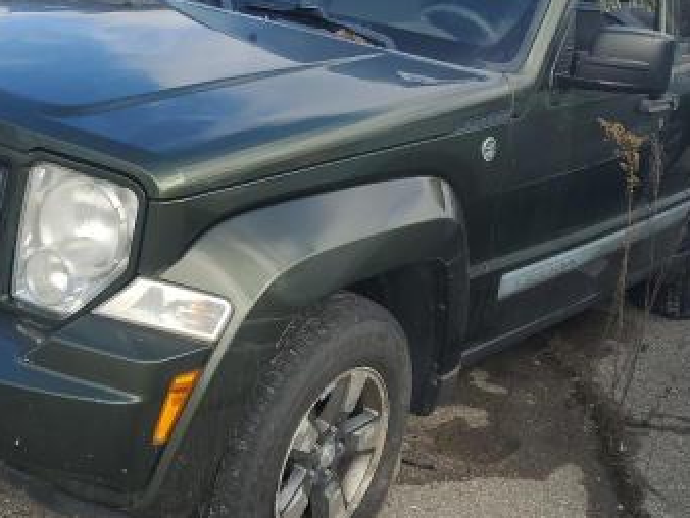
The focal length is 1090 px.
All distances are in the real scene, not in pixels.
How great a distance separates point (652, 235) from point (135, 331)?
8.68 feet

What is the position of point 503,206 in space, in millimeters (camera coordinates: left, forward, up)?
(-468, 3261, 156)

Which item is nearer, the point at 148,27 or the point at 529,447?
the point at 148,27

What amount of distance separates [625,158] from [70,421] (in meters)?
2.24

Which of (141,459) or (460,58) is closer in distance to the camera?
(141,459)

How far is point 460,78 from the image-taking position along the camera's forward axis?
3.11 m

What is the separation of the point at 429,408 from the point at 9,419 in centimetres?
138

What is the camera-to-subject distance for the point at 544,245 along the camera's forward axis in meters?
3.56

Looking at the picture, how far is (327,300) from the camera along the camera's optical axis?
2.71 meters

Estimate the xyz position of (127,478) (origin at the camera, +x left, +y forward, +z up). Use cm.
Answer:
(46, 231, -46)

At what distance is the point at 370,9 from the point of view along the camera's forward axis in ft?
11.5

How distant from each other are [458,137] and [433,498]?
1.13 metres

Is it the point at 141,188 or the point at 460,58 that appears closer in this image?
the point at 141,188

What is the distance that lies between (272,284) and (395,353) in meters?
0.62

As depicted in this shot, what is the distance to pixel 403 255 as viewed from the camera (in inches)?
109

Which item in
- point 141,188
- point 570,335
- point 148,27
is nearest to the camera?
point 141,188

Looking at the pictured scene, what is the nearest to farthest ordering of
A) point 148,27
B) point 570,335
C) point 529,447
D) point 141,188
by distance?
point 141,188 → point 148,27 → point 529,447 → point 570,335

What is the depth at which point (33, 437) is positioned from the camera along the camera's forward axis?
89.8 inches

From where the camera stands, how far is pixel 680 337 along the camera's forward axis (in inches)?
203

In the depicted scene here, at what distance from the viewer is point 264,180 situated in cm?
242

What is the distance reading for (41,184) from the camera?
2.35 metres

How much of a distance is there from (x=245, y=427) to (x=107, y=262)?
50 cm

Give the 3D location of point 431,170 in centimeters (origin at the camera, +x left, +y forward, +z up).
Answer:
(-23, 291, 24)
